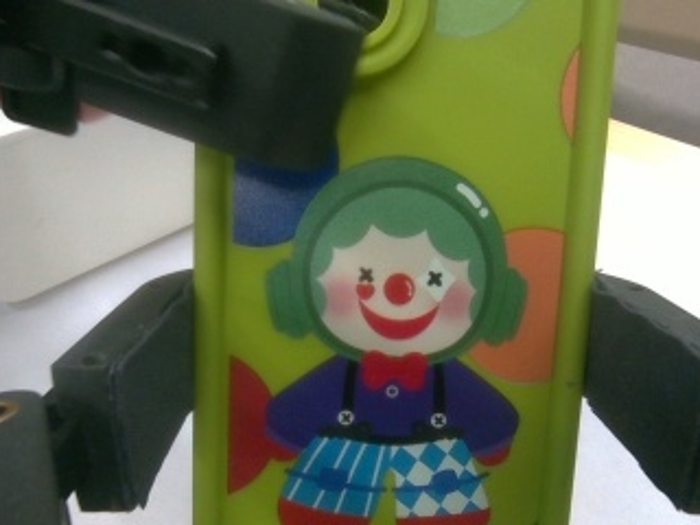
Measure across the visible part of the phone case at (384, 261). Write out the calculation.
True span ≈ 6.7 cm
Edge pixels: (197, 261), (591, 263)
Span in the image = √((591 - 197)² + (263 - 261)²) = 394 px
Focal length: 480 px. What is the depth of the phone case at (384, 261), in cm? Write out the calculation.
Depth = focal length · true span / span in the image = 480 · 6.7 / 394 = 8.2 cm
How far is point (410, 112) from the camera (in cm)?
7.8
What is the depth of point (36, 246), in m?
0.245
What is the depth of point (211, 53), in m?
0.066
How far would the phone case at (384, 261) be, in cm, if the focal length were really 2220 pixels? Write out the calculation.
Depth = focal length · true span / span in the image = 2220 · 6.7 / 394 = 37.8 cm
